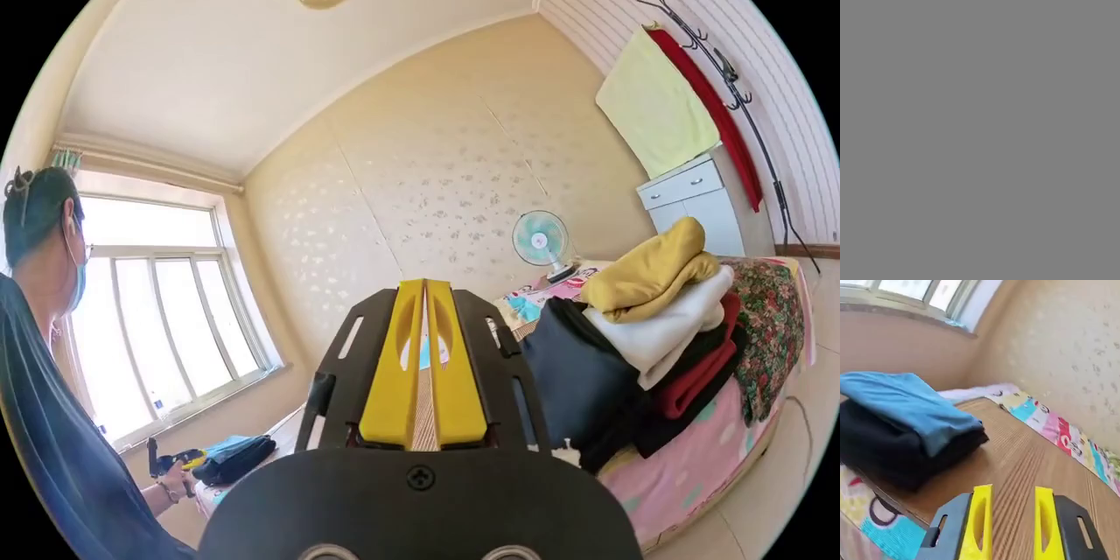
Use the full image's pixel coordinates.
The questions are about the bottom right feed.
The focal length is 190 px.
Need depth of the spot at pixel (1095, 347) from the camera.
51.3 inches
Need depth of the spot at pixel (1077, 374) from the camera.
55.3 inches
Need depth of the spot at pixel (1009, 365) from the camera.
64.6 inches
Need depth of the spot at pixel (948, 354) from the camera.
55.9 inches
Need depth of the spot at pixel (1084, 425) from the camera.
56.5 inches
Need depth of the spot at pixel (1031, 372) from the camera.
61.7 inches
